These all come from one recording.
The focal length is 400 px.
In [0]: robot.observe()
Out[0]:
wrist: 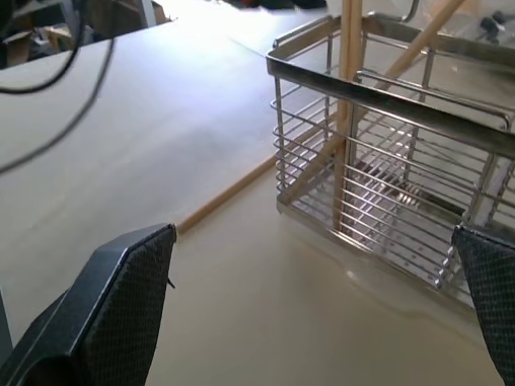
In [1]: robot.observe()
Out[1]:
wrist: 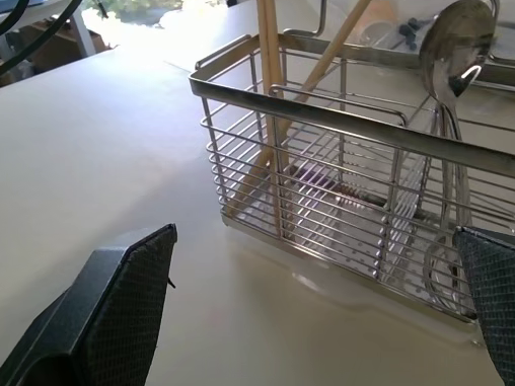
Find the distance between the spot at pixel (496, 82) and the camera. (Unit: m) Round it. 0.22 metres from the camera.
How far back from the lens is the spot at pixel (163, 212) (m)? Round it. Roughly 0.37 metres.
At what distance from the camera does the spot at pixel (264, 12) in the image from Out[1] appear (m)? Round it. I'd say 0.29 metres.
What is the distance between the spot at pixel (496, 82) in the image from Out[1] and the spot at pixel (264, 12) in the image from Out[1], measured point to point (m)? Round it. 0.16 metres
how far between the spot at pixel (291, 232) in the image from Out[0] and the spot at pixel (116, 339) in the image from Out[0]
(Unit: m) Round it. Straight line: 0.27 metres.
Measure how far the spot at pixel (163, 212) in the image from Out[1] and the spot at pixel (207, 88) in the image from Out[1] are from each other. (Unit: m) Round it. The distance is about 0.17 metres.
